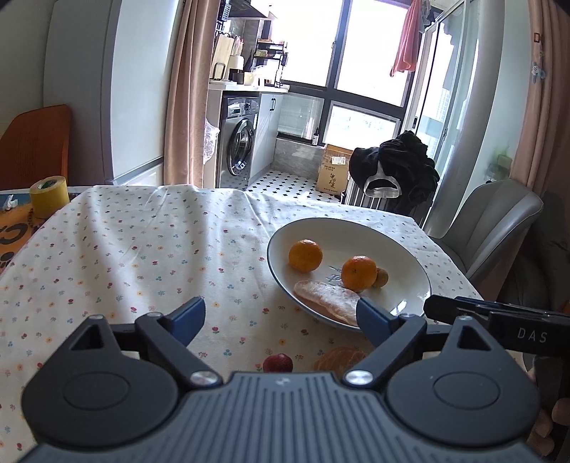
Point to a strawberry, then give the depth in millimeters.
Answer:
(278, 362), 202 millimeters

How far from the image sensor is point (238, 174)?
6.540 ft

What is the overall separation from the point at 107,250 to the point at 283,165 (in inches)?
108.01

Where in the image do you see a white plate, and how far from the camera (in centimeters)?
[410, 264], 33.5 centimeters

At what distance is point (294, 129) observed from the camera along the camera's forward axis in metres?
2.743

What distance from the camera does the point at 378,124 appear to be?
2.504 meters

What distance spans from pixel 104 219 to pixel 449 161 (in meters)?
1.383

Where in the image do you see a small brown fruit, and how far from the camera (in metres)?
(381, 277), 0.315 metres

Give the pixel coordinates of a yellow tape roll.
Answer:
(48, 195)

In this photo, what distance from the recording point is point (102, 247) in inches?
11.11

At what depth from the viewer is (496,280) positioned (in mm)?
979

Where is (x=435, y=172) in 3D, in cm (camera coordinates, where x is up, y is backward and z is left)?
(31.9, -110.6, -74.8)

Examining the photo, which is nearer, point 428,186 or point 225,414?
point 225,414

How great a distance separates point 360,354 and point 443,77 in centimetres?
229.1

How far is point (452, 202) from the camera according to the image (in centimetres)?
112.8

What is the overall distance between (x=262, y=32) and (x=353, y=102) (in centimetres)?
127.4

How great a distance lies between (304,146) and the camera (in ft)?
9.022

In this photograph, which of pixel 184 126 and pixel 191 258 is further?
pixel 184 126

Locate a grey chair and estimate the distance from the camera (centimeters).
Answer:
[492, 228], 85.9 centimeters

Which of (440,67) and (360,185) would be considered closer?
(360,185)

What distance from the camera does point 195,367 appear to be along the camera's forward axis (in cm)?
6.1

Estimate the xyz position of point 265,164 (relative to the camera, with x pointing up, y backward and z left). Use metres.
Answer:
(0.758, -2.648, 0.168)
